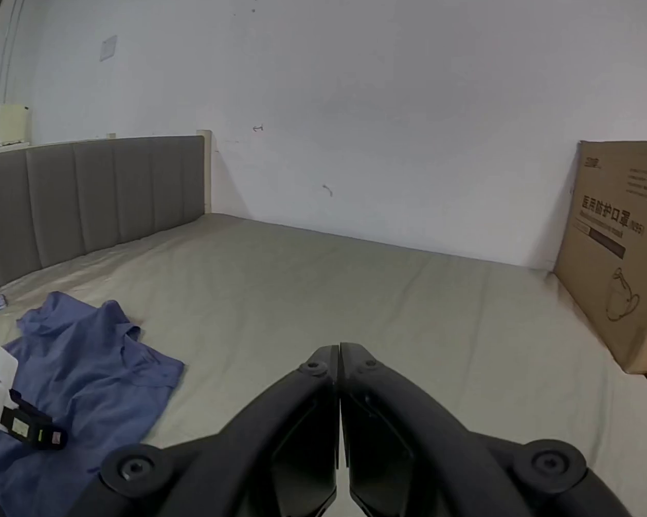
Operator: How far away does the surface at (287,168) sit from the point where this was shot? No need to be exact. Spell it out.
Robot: Forty-five inches
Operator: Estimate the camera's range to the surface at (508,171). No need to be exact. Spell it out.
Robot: Thirty-three inches
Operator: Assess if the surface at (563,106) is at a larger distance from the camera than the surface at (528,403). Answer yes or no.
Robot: Yes
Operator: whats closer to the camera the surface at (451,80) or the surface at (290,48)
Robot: The surface at (451,80)
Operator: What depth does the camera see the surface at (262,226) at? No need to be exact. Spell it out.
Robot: Forty-six inches
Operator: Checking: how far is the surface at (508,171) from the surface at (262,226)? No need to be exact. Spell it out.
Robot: Thirty-eight inches
